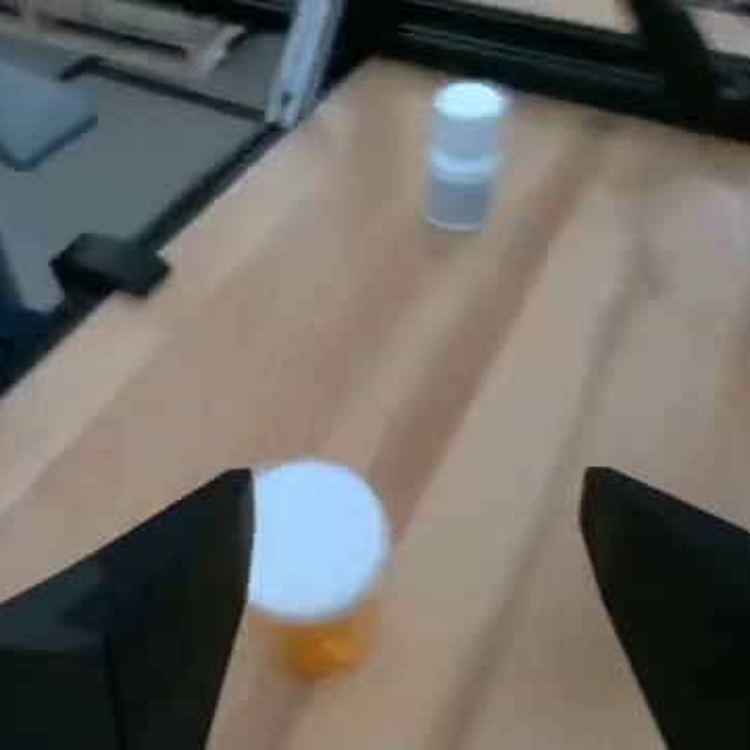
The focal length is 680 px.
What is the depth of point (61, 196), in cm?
160.4
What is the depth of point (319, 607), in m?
0.17
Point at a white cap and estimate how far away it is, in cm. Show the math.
Position in the image: (321, 523)
Opposite edges: (315, 621), (324, 463)
Size in the image = √((324 - 315)² + (621 - 463)²) = 158 px
Real size ≈ 4.2 cm
Distance = focal length × real size / size in the image = 680 × 4.2 / 158 = 18.1 cm
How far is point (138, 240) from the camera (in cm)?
35.4
